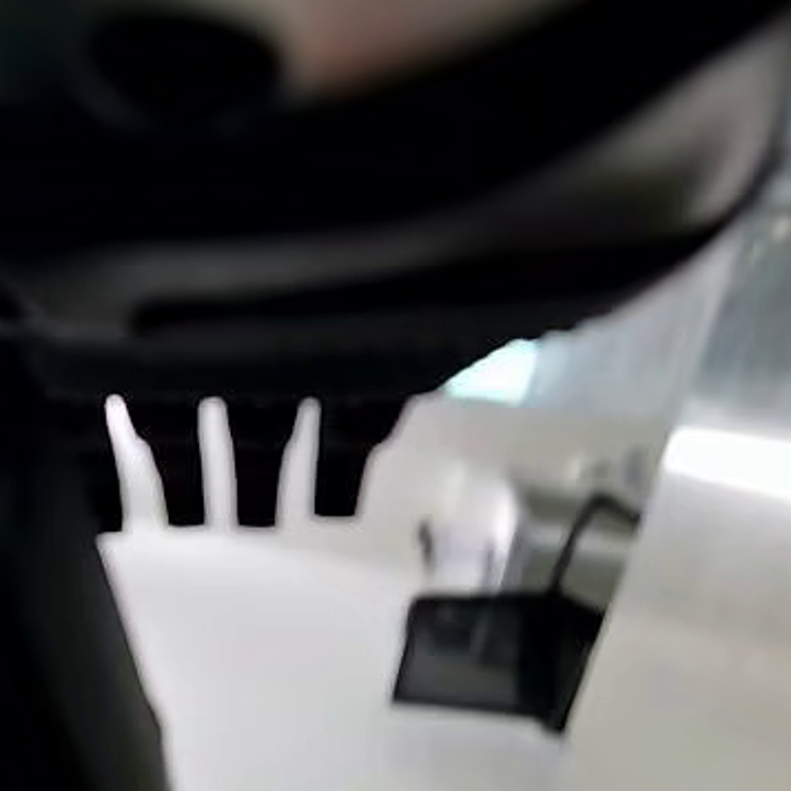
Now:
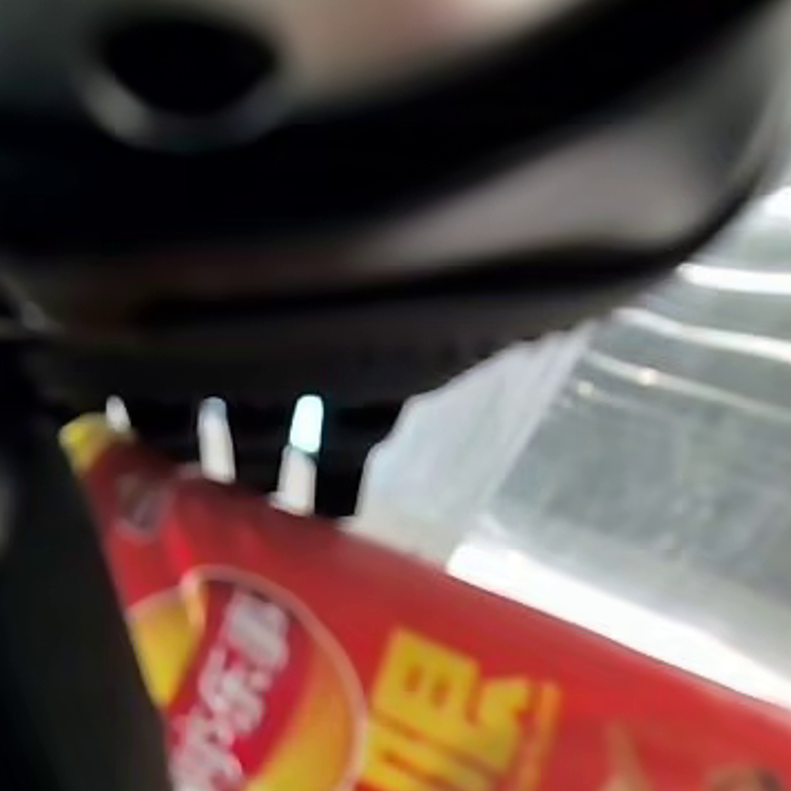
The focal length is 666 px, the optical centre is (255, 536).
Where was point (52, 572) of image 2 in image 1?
on the gripper
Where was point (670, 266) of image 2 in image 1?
on the gripper
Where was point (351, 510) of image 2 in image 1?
on the gripper
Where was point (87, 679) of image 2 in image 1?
on the gripper
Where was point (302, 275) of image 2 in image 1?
on the gripper
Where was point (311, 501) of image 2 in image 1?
on the gripper
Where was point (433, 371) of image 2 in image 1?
on the gripper
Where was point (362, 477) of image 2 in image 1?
on the gripper
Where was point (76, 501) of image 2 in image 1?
on the gripper
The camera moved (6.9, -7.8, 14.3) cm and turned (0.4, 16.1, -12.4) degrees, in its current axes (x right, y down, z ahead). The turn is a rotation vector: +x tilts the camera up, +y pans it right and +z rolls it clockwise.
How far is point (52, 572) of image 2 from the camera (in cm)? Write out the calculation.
Same point in image 1: it moves with the camera, so can't triangulate
Depth: about 5.4 cm
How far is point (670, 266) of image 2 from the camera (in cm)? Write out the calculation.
Same point in image 1: it moves with the camera, so can't triangulate
Depth: about 5.9 cm
